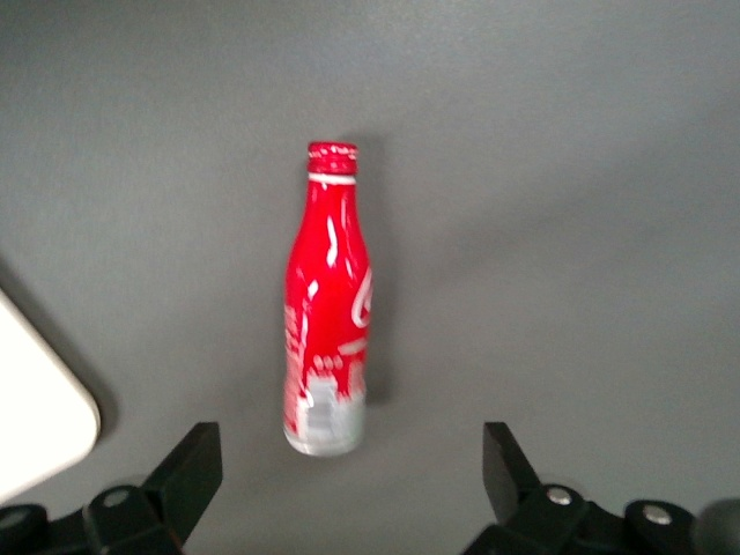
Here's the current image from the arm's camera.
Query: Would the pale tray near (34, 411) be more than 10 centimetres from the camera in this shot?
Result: Yes
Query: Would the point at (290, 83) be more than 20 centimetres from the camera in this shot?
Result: Yes
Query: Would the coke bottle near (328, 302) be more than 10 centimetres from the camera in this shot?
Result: Yes
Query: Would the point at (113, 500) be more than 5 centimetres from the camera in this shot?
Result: Yes
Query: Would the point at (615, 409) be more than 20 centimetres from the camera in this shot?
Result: Yes
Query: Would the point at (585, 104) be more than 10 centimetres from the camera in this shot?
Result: Yes
